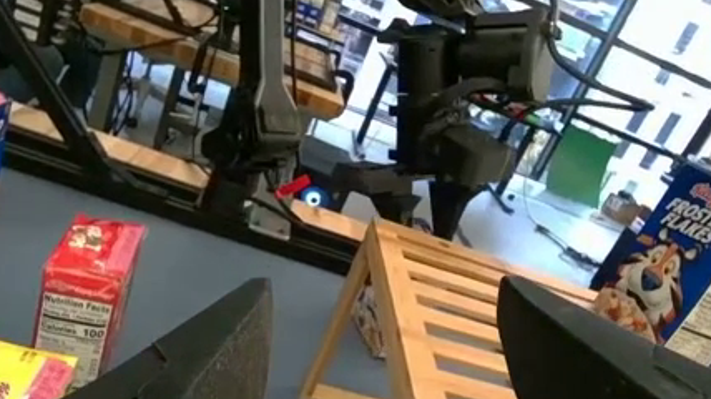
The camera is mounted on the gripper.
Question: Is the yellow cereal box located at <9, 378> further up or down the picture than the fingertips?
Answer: down

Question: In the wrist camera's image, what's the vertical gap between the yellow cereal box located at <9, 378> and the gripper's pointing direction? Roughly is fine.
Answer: 8cm down

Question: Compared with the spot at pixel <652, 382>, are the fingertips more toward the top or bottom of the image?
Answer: top

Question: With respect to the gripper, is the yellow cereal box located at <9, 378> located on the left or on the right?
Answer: left

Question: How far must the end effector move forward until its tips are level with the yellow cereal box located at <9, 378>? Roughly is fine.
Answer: 8cm

